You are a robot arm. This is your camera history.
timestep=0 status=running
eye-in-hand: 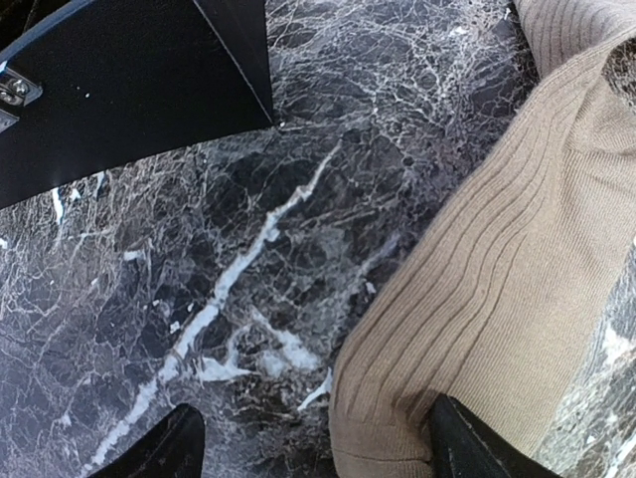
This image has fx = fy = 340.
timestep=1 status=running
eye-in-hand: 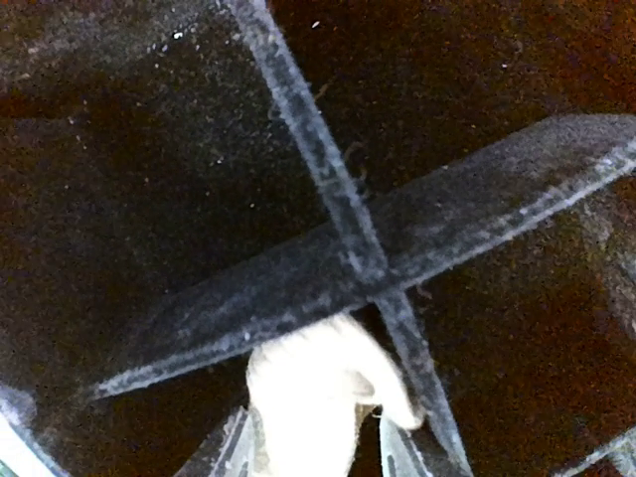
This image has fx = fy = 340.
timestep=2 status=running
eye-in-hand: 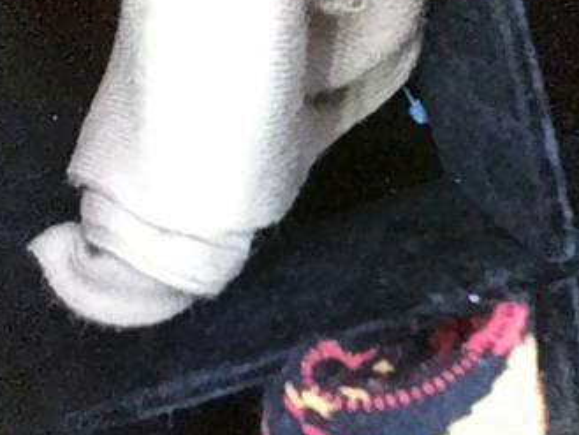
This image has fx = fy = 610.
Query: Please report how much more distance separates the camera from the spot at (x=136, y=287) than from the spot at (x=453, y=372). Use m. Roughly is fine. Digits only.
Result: 0.02
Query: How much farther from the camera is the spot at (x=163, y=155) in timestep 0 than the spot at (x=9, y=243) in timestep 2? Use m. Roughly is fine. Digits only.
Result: 0.04
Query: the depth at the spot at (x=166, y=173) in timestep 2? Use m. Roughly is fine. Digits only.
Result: 0.09
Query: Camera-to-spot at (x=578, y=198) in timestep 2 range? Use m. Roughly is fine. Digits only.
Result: 0.09
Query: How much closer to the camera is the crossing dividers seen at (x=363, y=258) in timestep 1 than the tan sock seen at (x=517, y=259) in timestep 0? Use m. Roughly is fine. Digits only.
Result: 0.04
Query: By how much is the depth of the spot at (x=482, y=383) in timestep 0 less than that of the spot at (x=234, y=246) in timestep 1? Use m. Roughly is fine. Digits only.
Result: 0.02
